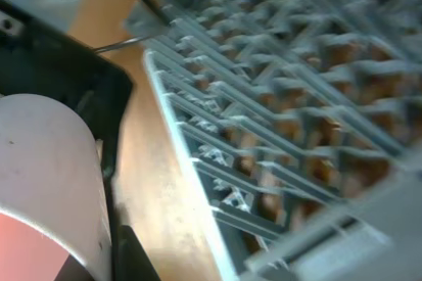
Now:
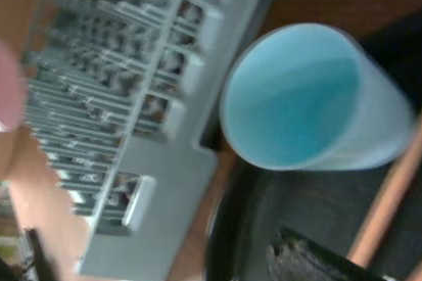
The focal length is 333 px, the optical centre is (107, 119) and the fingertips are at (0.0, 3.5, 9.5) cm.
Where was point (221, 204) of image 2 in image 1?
out of view
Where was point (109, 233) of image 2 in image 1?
[277, 280]
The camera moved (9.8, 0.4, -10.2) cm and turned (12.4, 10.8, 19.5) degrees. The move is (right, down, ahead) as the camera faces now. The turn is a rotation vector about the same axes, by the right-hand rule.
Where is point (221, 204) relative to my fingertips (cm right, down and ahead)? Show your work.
Match in image 1: out of view, so can't triangulate
Estimated depth: about 27.7 cm
Right of the camera = (x - centre x) * depth / focal length = (221 - 107) * 27.7 / 333 = 9.5 cm
Down from the camera = (y - centre y) * depth / focal length = (204 - 119) * 27.7 / 333 = 7.1 cm
From the fingertips = (right, down, depth) - fingertips = (9.5, 7.1, 27.7) - (0.0, 3.5, 9.5) = (9.5, 3.6, 18.2) cm
Is that point where the fingertips would close? no
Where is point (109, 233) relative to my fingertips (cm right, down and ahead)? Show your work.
Match in image 1: (277, 280)
Lens distortion: small
Without the rotation = (277, 280) rotated by (-12.4, -10.8, -19.5) degrees = (274, 297)
Shift in x = 274 - 109 = 165 px
Pixels from centre = 274 - 107 = 167 px
Depth = (focal length * move right - pixels from centre * move ahead) / shift = (333 * 9.8 - 167 * (-10.2)) / 165 = (3263.4 - (-1703.4)) / 165 = 4966.8 / 165 = 30.1 cm
Right of the camera = (x - centre x) * depth / focal length = (109 - 107) * 30.1 / 333 = 0.2 cm
Down from the camera = (y - centre y) * depth / focal length = (233 - 119) * 30.1 / 333 = 10.3 cm
From the fingertips = (right, down, depth) - fingertips = (0.2, 10.3, 30.1) - (0.0, 3.5, 9.5) = (0.2, 6.8, 20.6) cm
Is that point where the fingertips would close? no
